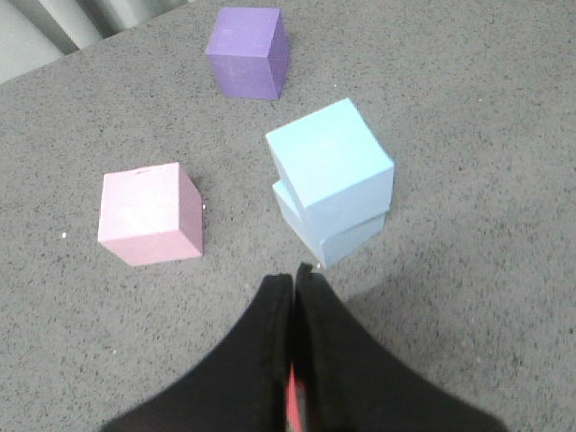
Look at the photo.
Question: The spot at <363, 278>: more than 60cm from the lens or not?
Answer: no

Question: distance camera the spot at <365, 368>
Answer: 7.2cm

Question: Give me the range from the camera to the spot at <121, 157>.
Answer: 44.9cm

Question: Camera-to-spot at <106, 111> range?
Answer: 47.7cm

Question: I want to know how far the spot at <114, 106> is from the camera.
Answer: 47.9cm

Question: please estimate depth for the spot at <443, 252>
Answer: 36.3cm

Question: What's the 3D distance the spot at <554, 331> to the spot at <106, 111>?
Answer: 44.7cm

Question: Distance of the spot at <554, 331> from camera < 20cm?
Answer: no

